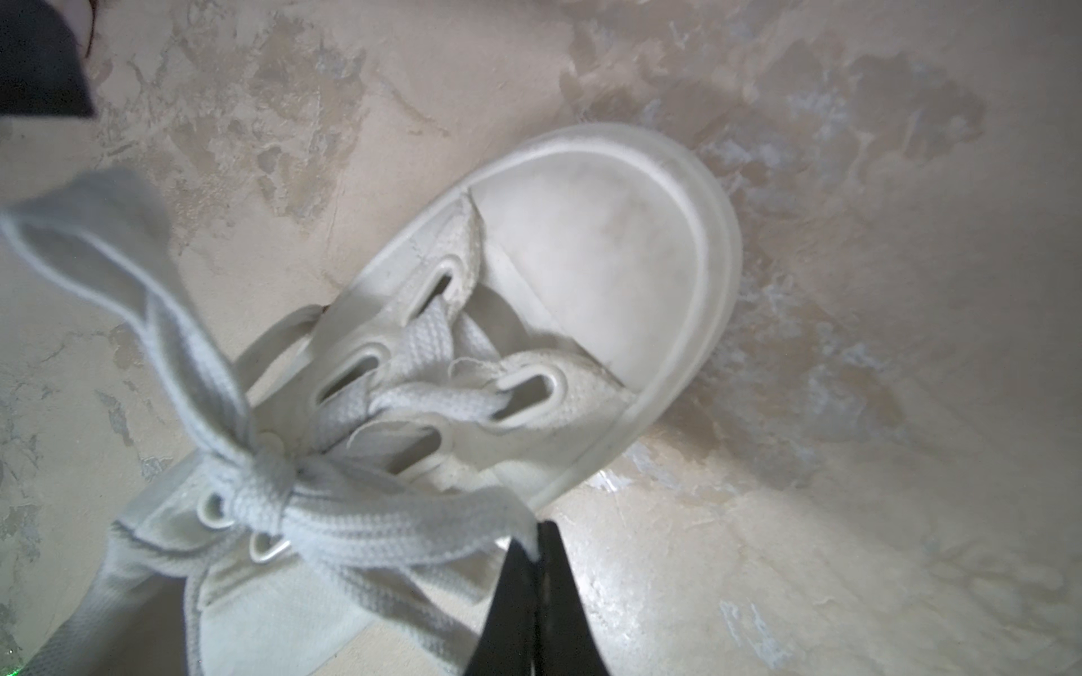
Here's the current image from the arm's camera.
Is a right pan the correct fix for the white sneaker being off-centre? Answer in JSON. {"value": "no"}
If the gripper is at the image centre, which way, left or right, must it move in the image to get away from the knot? Answer in JSON. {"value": "right"}
